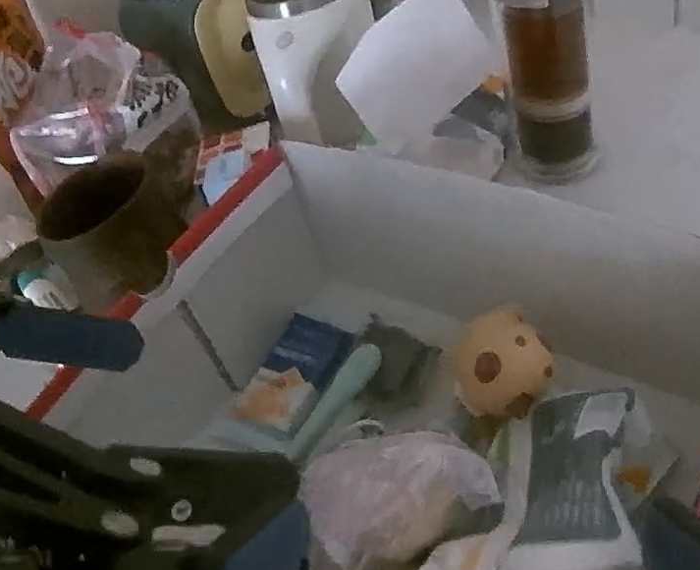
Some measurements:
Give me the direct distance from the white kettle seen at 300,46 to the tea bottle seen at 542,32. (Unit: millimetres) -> 165 millimetres
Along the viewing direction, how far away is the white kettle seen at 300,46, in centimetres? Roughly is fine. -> 48 centimetres
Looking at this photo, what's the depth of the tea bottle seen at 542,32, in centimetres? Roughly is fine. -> 40 centimetres
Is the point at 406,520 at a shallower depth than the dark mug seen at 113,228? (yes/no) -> yes
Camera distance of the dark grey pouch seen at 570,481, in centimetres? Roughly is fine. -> 24 centimetres
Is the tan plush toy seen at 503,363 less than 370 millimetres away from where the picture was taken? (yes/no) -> yes
